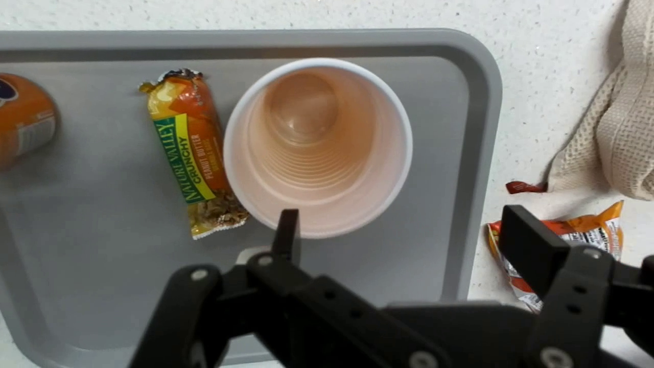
Estimate the camera's range to the granola bar at column 187, row 147.
=> 26.1 cm.
need distance the cup at column 316, row 158 to the orange snack packet at column 596, row 232
=> 25.4 cm.
In this image, is the cup at column 316, row 158 over 20 cm away from the camera?
=> Yes.
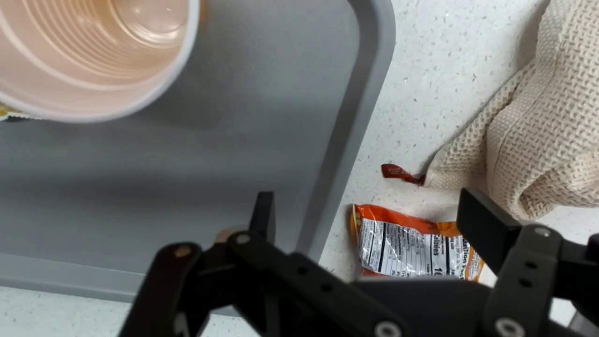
Estimate the camera's range to the orange snack packet at column 417, row 248.
=> 26.5 cm.
need distance pixel column 277, row 52 to the tray at column 257, row 117
=> 4.9 cm.
In this image, is the tray at column 257, row 117 over 30 cm away from the camera?
=> No.
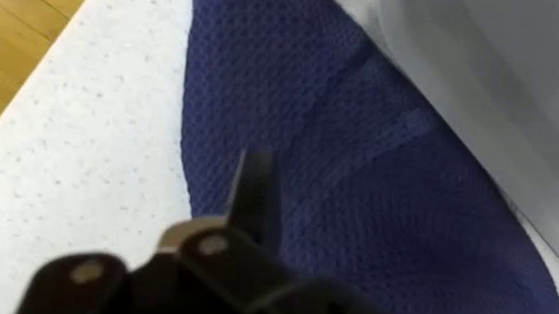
Estimate the camera's range to the textured navy cloth at column 332, row 118.
=> 32.1 cm.
need distance the textured navy cloth at column 332, row 118 to pixel column 106, row 13
=> 11.1 cm.
In this image, is pixel column 44, row 212 over 90 cm away from the camera?
=> No.
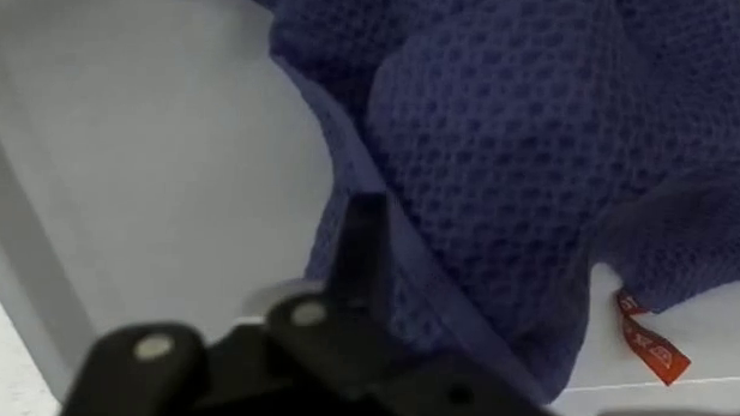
Estimate the camera's range to pixel column 377, row 278.
=> 13.6 cm.
need distance pixel column 344, row 228 to the navy cloth at column 513, row 112
=> 6.4 cm.
In this image, is the navy cloth at column 513, row 112 over 41 cm away from the camera?
=> No.
